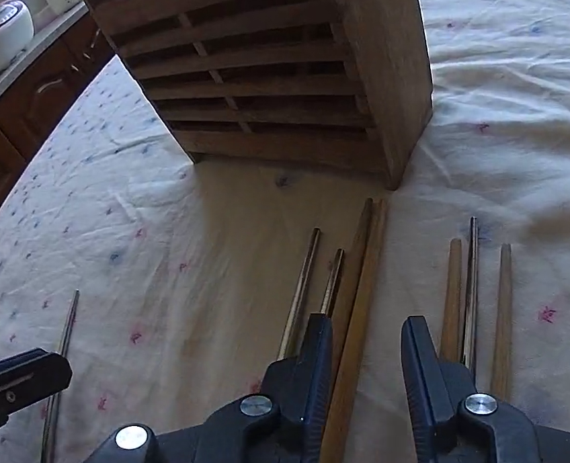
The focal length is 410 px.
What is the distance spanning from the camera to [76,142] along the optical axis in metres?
0.380

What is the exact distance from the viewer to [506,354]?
0.113m

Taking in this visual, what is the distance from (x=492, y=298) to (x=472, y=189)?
52mm

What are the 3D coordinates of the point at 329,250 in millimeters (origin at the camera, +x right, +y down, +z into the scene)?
(18, 8, 170)

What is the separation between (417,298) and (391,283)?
0.040 ft

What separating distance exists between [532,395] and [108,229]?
0.244 meters

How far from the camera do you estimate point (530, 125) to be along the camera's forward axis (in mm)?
163

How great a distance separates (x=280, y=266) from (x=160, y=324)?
0.064 metres

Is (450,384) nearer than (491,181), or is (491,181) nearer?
(450,384)

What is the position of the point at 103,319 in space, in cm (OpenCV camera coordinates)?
(-9.8, 4.6, 20.2)

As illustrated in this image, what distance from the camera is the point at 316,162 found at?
0.672 ft

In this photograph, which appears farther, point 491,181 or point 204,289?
point 204,289

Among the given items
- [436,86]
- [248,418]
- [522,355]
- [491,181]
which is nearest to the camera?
[248,418]

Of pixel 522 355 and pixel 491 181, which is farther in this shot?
pixel 491 181

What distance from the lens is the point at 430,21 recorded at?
25.6 cm

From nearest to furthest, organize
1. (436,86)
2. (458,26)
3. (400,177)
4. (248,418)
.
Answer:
(248,418) → (400,177) → (436,86) → (458,26)

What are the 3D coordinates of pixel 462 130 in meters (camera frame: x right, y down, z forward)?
(0.083, -0.049, 0.180)

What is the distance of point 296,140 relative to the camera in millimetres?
185

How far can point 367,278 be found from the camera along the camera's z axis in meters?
0.152

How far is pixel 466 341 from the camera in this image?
0.122 metres

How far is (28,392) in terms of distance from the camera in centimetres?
15.3

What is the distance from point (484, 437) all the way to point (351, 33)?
0.123 metres

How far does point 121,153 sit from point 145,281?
5.78 inches
